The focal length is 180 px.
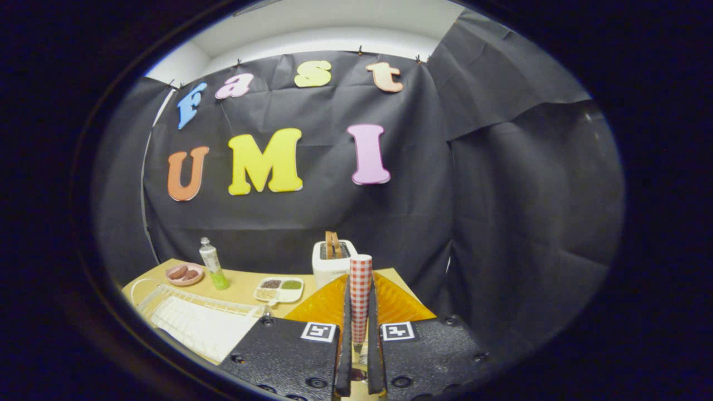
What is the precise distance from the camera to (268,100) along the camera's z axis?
611mm

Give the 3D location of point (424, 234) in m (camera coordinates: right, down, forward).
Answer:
(0.295, 0.159, 0.806)

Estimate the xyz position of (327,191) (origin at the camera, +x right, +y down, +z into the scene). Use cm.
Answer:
(-13.8, -6.5, 71.0)

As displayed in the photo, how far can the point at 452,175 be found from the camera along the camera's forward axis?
804 millimetres

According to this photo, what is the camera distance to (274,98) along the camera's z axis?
0.62 metres

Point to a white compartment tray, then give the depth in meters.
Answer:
(280, 289), 0.481 meters

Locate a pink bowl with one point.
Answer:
(184, 273)

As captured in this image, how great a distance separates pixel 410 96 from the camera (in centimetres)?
71.8

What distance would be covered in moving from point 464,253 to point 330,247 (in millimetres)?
662

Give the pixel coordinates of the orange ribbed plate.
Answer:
(320, 304)

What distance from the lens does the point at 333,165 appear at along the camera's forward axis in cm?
71.0

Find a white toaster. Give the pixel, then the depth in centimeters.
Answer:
(333, 262), 39.7 centimeters

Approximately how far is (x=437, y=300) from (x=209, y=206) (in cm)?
134.5

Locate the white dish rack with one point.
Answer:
(194, 323)

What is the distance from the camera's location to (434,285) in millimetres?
850

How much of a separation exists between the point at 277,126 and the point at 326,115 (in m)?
0.22

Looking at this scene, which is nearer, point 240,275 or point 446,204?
point 240,275

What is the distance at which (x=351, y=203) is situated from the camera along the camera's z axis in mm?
732

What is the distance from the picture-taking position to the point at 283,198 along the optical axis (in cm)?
67.8

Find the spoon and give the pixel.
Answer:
(361, 273)

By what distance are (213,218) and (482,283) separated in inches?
49.89

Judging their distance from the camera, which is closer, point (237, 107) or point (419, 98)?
point (237, 107)
